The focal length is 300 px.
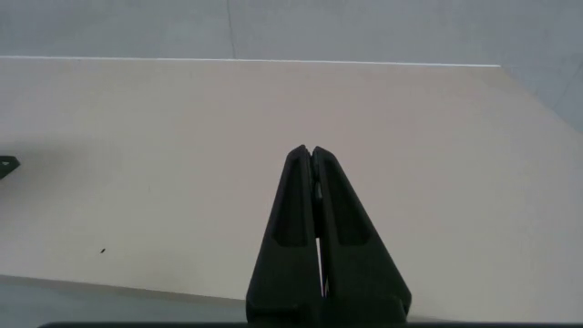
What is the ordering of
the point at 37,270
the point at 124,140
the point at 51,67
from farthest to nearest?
1. the point at 51,67
2. the point at 124,140
3. the point at 37,270

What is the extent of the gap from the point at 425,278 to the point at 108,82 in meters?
0.648

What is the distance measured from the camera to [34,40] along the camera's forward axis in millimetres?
766

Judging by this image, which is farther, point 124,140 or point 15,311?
point 124,140

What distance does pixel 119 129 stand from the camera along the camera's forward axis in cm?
48.6

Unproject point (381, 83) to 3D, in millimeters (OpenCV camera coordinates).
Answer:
(182, -162, 592)

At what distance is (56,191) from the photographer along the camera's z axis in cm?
39.4

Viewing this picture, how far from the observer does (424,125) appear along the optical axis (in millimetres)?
497

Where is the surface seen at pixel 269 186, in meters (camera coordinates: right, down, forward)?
(-0.028, 0.029, 0.400)

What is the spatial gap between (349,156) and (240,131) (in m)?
0.176

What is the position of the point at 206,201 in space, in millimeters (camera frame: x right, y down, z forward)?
(-107, 48, 381)

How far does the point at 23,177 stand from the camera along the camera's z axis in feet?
1.357

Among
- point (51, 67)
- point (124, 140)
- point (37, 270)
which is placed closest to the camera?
point (37, 270)

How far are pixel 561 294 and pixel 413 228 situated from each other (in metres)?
0.148

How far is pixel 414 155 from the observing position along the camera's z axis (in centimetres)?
44.4

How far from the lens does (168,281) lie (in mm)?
309

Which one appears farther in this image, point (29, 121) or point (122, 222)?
point (29, 121)

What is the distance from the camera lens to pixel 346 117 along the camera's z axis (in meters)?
0.510

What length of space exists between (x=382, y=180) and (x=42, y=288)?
16.18 inches

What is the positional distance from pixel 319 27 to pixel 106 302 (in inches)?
26.05

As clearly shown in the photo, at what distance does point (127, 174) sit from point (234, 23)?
1.531 ft

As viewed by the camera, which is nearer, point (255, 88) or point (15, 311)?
point (15, 311)

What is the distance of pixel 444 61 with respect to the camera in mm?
726
